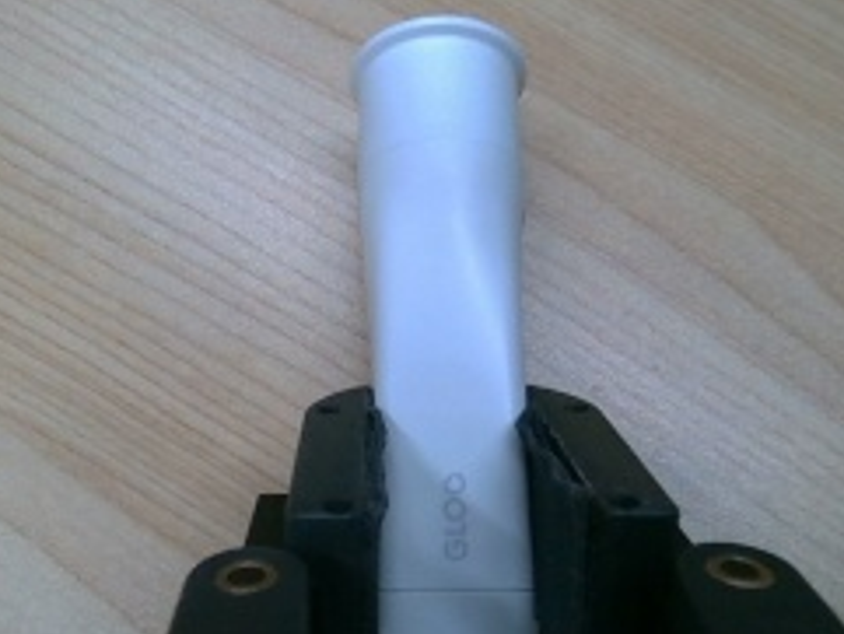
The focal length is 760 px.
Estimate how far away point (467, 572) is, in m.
0.075
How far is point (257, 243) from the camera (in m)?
0.123
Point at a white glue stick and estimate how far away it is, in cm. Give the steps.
Pixel: (446, 292)
Edge pixels: (377, 356), (521, 352)
Apparent span = sqrt((521 - 377)^2 + (356 - 352)^2) = 144 px
True span: about 1.5 cm
Distance = focal length * true span / apparent span = 760 * 1.5 / 144 = 7.9 cm
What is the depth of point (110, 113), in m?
0.129
